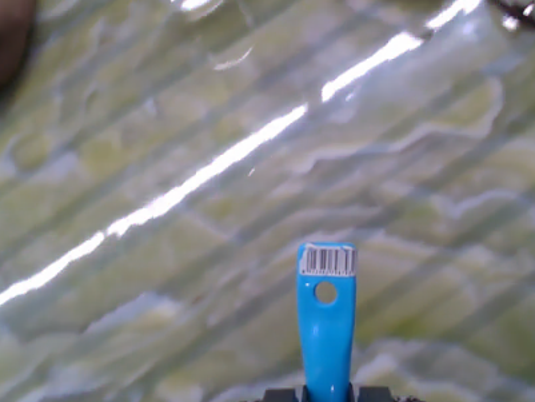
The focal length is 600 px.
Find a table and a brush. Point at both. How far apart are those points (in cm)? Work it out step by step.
Table: pixel (510, 262), depth ≈ 35.0 cm
Brush: pixel (324, 322), depth ≈ 15.8 cm
Offset in the image plane ≈ 10.3 cm
Depth offset = 35.0 - 15.8 = 19.2 cm
Straight-line distance = √(offset in the image plane² + depth offset²) = √(10.3² + 19.2²) = 21.8 cm
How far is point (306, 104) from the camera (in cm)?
38.7
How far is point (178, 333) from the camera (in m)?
0.361
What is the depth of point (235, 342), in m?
0.357
